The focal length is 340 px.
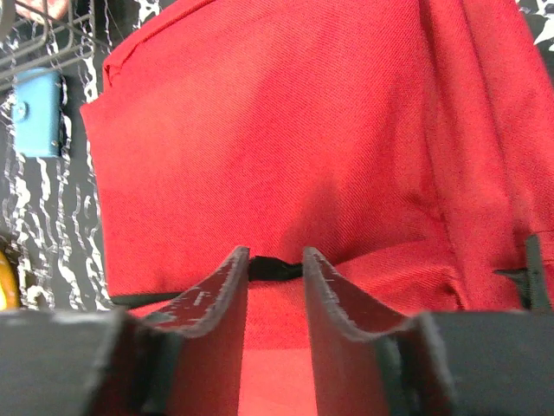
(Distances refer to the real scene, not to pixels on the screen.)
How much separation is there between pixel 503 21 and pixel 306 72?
0.344ft

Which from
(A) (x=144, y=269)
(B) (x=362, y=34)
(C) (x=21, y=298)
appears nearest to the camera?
(B) (x=362, y=34)

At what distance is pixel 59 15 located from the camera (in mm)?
371

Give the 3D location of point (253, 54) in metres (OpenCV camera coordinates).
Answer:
(-0.016, -0.093, 0.200)

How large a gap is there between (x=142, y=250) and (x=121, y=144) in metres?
0.080

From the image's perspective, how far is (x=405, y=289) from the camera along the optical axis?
6.40 inches

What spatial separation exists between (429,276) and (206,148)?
0.493 ft

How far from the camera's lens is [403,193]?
0.607 ft

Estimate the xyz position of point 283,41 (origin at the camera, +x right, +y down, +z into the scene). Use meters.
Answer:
(0.002, -0.097, 0.192)

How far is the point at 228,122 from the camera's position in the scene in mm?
209

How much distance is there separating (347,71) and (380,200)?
0.071 m

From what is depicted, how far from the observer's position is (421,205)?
186 millimetres

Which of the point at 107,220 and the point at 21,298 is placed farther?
the point at 21,298

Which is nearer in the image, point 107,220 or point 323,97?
point 323,97

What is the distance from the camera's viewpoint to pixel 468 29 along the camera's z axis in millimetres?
179

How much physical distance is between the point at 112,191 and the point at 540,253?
0.278 metres

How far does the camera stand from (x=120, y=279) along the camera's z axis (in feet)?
0.842

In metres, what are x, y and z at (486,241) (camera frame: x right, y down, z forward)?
(0.112, 0.016, 0.182)

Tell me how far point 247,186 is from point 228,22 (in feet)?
0.349

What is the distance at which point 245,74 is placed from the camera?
0.664 feet

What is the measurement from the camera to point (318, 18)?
7.22 inches

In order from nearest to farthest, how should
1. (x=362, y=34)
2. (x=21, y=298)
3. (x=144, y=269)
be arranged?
(x=362, y=34), (x=144, y=269), (x=21, y=298)
